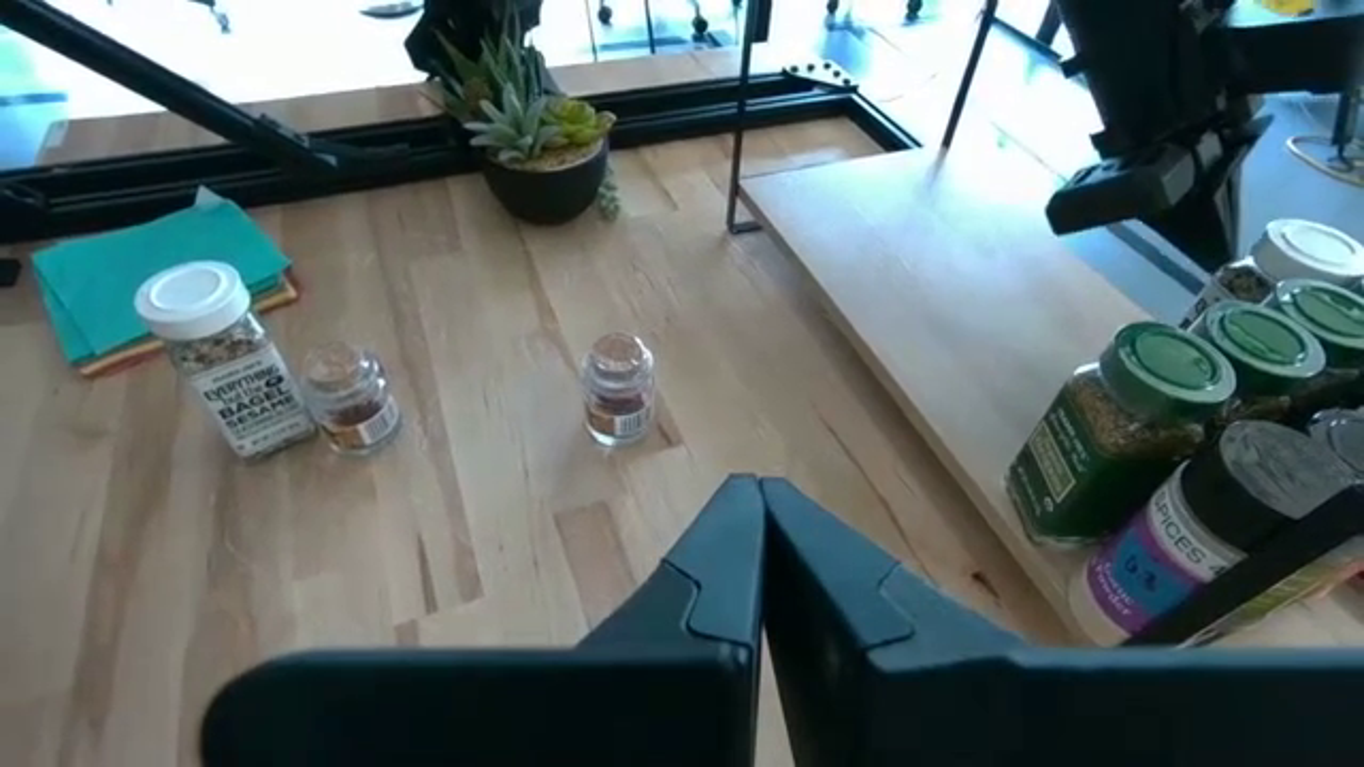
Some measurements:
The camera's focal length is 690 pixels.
Using the wrist camera's axes, express the position of the green-lidded jar @ column 1134, row 405 relative to the white-lidded jar @ column 192, row 301 as left/right, up/down and forward/back distances.
Answer: 15.9 in to the right, then 1.9 in down, then 2.2 in back
From the white-lidded jar @ column 192, row 301 to the green lid @ column 1166, row 373: what is the 3D move in camera-relative left/right, up/down and forward/back?
Answer: 16.3 in to the right, then 1.4 in down, then 2.3 in back
